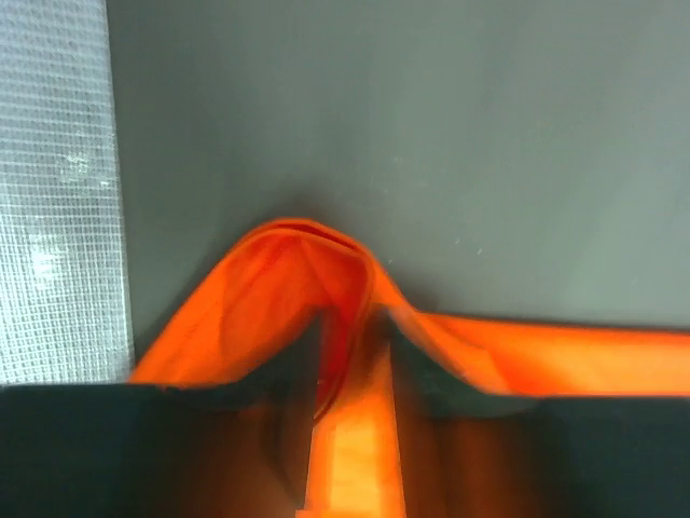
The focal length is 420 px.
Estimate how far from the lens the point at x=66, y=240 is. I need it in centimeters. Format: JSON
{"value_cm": 14.6}

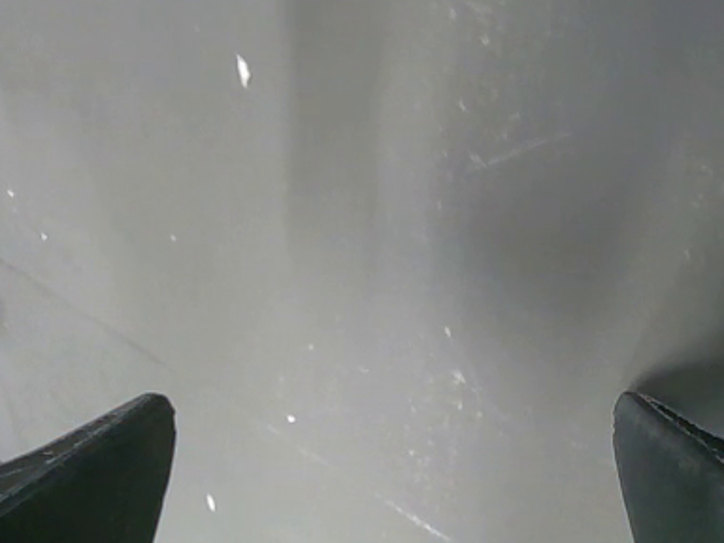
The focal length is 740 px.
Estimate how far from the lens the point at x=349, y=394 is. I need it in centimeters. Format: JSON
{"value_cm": 20.7}

